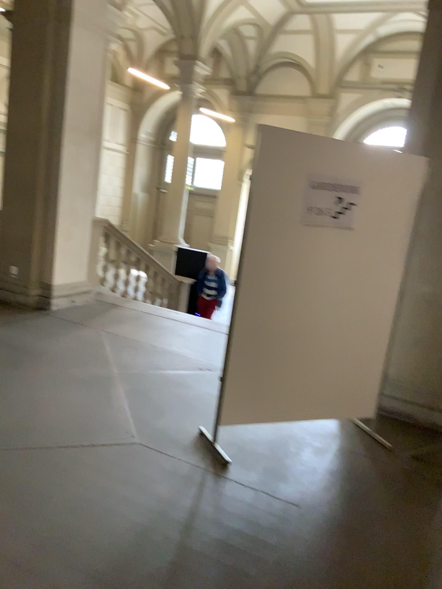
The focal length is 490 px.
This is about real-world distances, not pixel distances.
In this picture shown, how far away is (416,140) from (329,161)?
4.38 feet

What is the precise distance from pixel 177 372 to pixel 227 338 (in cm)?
147

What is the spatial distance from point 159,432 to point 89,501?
81cm

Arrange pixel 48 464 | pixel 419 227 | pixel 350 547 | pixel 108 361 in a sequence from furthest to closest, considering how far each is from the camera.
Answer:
pixel 108 361, pixel 419 227, pixel 48 464, pixel 350 547

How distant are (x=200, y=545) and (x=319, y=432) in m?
1.47

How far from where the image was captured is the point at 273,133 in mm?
2771

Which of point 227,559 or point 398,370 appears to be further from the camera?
point 398,370

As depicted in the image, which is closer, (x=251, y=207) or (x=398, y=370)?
(x=251, y=207)

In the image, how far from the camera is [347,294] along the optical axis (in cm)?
316

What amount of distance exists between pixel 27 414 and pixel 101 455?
682mm

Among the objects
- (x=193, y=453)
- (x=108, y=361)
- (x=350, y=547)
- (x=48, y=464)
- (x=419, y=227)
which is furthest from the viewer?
(x=108, y=361)

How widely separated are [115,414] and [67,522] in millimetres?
1117

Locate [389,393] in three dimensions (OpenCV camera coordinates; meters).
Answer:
(1.34, 0.81, 3.94)

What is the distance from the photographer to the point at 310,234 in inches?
117

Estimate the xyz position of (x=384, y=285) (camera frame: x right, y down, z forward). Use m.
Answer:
(1.07, -0.05, 3.24)

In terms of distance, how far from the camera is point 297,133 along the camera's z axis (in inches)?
110

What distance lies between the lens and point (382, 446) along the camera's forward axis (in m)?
3.37

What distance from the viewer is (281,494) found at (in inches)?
104

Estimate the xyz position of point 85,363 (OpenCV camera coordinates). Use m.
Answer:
(-1.16, 0.60, 4.15)

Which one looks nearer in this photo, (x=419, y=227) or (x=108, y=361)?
(x=419, y=227)

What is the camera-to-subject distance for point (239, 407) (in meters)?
3.06

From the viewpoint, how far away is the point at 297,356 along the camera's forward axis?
3.13 metres

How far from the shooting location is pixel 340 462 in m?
3.07
